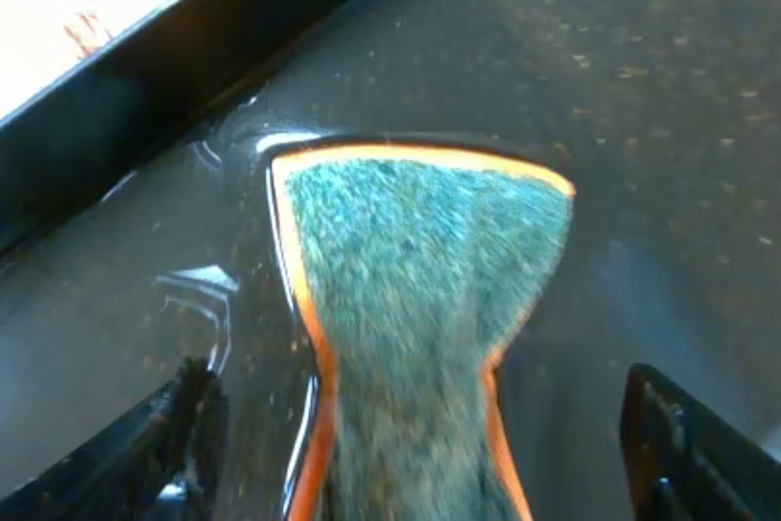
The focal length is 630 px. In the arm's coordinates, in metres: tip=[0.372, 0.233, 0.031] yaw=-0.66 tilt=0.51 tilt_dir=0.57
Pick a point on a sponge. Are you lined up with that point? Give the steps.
Sponge: pixel (419, 226)
Where the gripper would land: (410, 389)
Gap right in the image ~ 0.001 m
Gap up in the image ~ 0.026 m
Image right, in the arm's axes = (cos(yaw), sin(yaw)) = (cos(-0.66), sin(-0.66)) = (0.790, -0.613)
Image up, in the arm's axes = (-sin(yaw), cos(yaw)) = (0.613, 0.790)
Move = gap right * image right + gap up * image up = 0.001 * (0.790, -0.613) + 0.026 * (0.613, 0.790) = (0.017, 0.020) m
New position = tip + move = (0.372, 0.233) + (0.017, 0.020) = (0.389, 0.253) m
Distance to move = sqrt(0.017**2 + 0.020**2) = 0.026 m
Lined up (within 0.02 m)? 0.026 >= 0.02, so no
